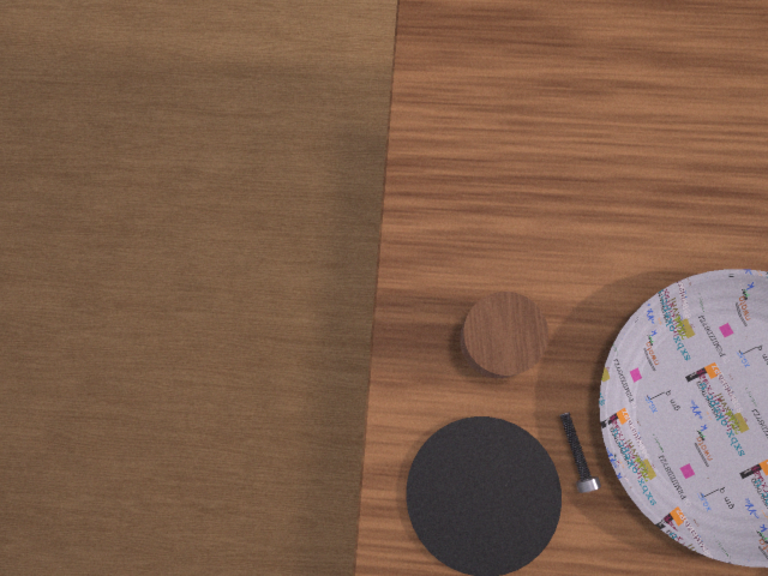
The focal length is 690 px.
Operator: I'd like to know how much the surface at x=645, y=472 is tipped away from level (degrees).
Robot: Around 33 degrees
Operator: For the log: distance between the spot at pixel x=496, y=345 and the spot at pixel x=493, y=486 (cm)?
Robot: Around 10 centimetres
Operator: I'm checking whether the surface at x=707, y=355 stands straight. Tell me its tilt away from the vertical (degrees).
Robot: Around 90 degrees
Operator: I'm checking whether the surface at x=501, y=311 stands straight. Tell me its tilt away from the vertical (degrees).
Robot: Around 90 degrees
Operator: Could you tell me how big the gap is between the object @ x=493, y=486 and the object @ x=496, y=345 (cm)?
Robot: Around 3 centimetres
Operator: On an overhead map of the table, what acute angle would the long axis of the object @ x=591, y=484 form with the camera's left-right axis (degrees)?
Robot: Around 74 degrees
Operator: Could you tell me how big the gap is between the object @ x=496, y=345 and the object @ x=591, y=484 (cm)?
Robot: Around 4 centimetres
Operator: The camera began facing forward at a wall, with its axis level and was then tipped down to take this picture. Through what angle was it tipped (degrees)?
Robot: Around 80 degrees
